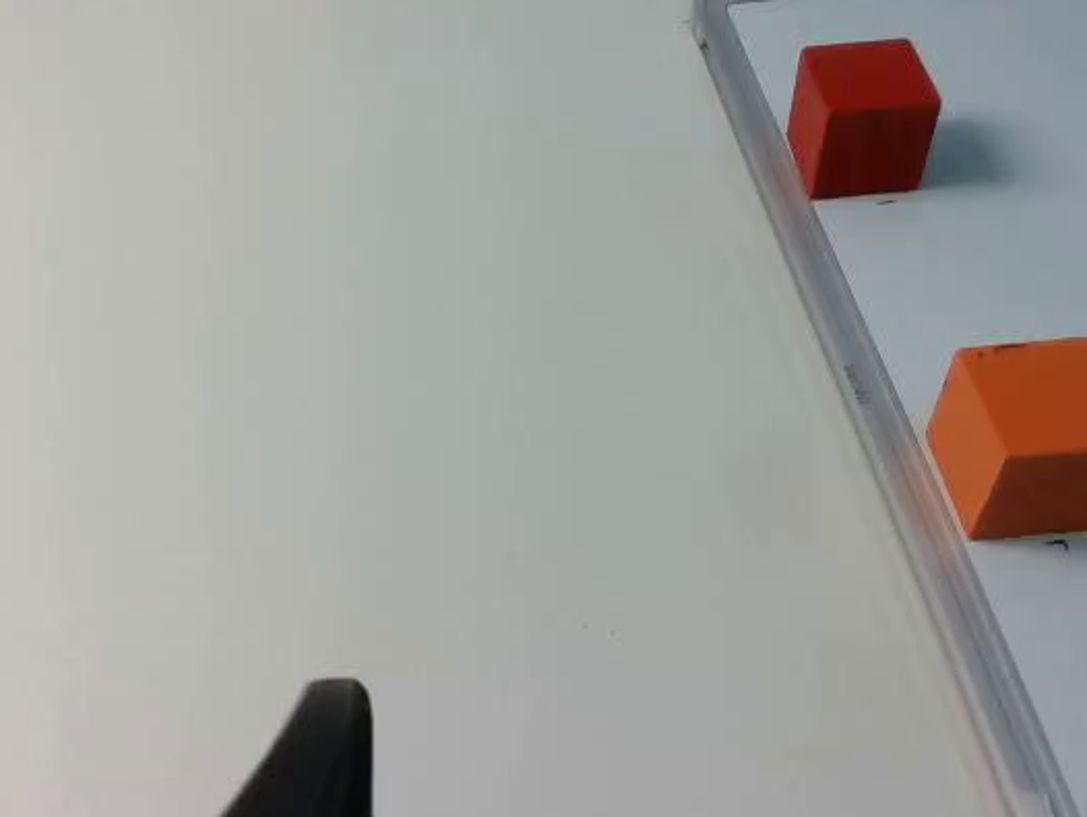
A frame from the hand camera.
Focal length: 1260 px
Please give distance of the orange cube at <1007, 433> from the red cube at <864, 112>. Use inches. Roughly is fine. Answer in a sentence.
The distance separating the orange cube at <1007, 433> and the red cube at <864, 112> is roughly 7 in.
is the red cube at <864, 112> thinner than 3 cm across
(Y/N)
N.
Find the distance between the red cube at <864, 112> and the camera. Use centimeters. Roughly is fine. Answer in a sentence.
The red cube at <864, 112> has a depth from the camera of 55 cm.
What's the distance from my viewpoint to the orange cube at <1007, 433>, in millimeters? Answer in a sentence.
The orange cube at <1007, 433> has a depth from the camera of 433 mm.
